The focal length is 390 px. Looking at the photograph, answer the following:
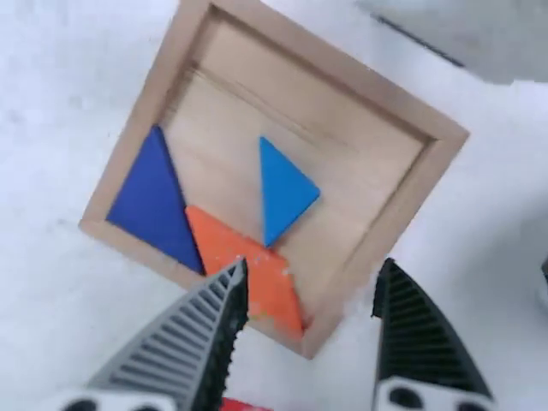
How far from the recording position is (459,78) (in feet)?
0.517

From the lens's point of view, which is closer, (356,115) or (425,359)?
(425,359)

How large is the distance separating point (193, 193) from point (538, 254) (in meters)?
0.154

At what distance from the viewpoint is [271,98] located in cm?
16.5

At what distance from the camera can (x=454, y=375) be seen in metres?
0.080

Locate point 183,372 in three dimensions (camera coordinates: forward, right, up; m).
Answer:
(0.082, -0.019, -0.035)

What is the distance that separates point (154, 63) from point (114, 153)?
0.043 m

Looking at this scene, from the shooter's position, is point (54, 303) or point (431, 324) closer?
point (431, 324)

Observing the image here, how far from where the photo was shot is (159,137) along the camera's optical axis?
16.7 cm

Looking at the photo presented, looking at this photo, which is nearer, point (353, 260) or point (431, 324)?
point (431, 324)

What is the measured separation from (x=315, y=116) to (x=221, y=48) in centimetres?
4.9

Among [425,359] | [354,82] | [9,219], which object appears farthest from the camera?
[9,219]

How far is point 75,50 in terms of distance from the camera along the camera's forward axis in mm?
170

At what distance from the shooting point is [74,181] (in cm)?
18.2

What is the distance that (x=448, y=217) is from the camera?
0.168 m

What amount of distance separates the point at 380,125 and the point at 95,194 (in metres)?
0.129

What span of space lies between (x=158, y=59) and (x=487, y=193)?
0.488 feet

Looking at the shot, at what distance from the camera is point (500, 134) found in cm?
16.0

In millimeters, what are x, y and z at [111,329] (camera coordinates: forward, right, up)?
(195, -81, -62)

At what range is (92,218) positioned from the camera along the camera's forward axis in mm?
177

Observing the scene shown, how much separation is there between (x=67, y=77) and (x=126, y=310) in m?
0.112

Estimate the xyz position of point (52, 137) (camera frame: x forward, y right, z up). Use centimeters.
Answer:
(17.9, -10.2, 3.1)

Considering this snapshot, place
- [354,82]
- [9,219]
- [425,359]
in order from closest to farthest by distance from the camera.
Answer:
[425,359], [354,82], [9,219]
